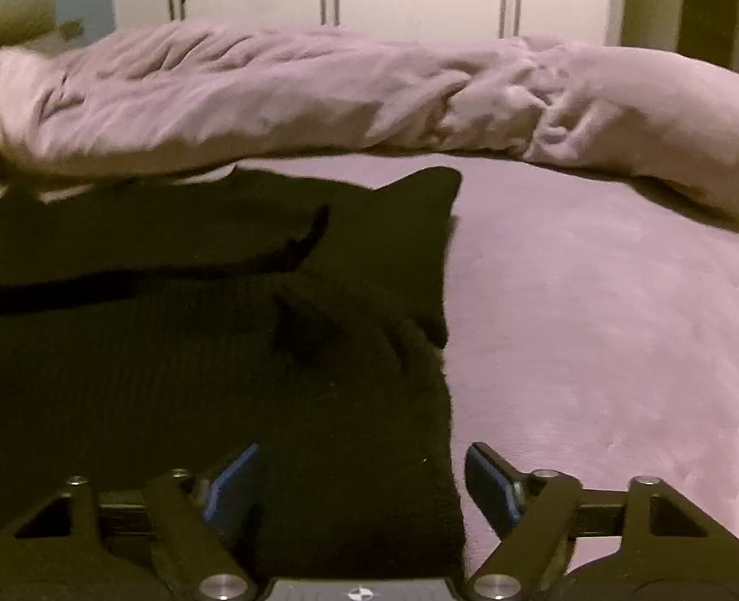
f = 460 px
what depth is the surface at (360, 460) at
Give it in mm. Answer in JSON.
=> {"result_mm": 188}
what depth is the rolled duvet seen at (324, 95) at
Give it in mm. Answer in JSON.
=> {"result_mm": 534}
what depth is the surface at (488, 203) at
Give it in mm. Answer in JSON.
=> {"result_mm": 432}
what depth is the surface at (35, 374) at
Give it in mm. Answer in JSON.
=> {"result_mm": 228}
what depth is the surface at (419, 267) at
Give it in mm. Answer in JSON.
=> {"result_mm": 300}
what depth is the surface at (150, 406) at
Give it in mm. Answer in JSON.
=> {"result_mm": 213}
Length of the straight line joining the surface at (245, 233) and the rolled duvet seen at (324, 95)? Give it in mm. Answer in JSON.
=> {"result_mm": 291}
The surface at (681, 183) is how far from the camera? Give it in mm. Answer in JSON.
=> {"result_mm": 454}
